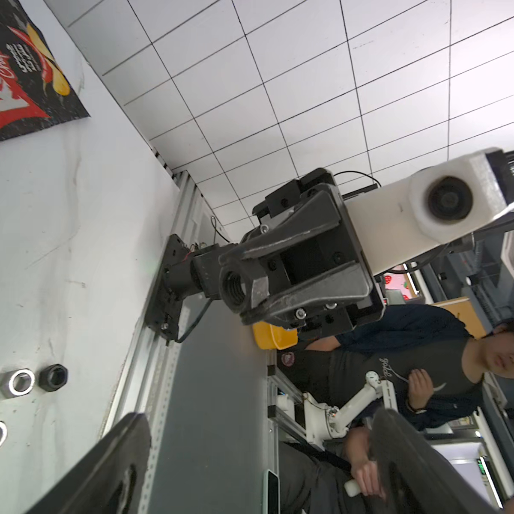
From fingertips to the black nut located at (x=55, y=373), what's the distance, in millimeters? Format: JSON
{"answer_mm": 318}

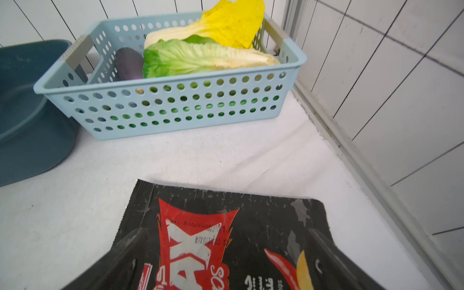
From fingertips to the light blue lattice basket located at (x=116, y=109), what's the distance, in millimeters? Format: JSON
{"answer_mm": 188}

